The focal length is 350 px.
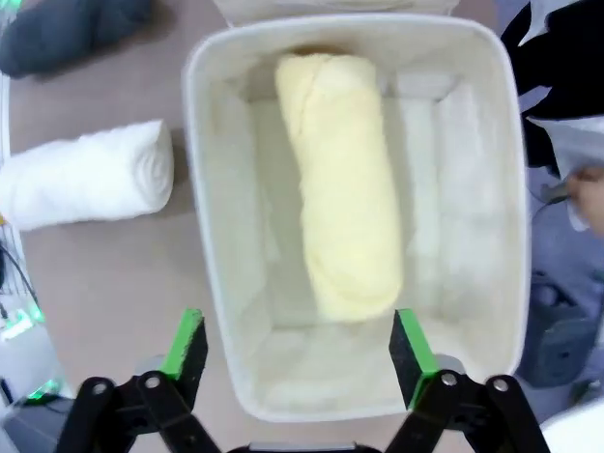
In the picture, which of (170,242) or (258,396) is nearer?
(258,396)

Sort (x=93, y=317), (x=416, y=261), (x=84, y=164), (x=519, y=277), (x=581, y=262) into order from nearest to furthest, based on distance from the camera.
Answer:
1. (x=519, y=277)
2. (x=84, y=164)
3. (x=416, y=261)
4. (x=93, y=317)
5. (x=581, y=262)

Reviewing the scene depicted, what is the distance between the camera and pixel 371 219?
255 mm

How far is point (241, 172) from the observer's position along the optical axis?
0.941 ft

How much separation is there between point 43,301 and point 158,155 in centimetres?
29.3

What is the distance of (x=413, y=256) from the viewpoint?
1.106 feet

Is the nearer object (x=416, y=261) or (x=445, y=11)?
(x=445, y=11)

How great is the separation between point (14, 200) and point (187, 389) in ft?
1.016

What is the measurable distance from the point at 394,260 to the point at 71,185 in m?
0.289

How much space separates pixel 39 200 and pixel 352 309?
31.0 cm

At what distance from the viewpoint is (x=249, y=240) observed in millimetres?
306

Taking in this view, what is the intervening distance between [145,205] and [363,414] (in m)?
0.252

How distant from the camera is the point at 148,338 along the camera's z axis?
1.225ft

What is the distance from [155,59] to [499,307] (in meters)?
0.405

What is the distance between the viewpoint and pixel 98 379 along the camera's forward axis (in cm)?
9.2

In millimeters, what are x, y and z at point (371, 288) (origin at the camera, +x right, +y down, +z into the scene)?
(55, 49, 268)

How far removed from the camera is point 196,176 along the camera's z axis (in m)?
0.210

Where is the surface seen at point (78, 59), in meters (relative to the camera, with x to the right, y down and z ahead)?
(-0.260, -0.196, 0.314)

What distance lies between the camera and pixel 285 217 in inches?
13.17

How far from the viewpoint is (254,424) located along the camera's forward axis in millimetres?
387

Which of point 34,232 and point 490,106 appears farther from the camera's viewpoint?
point 34,232

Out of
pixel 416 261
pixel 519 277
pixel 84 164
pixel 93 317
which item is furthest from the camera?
pixel 93 317

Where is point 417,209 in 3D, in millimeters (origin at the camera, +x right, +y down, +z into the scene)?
(113, -17, 328)
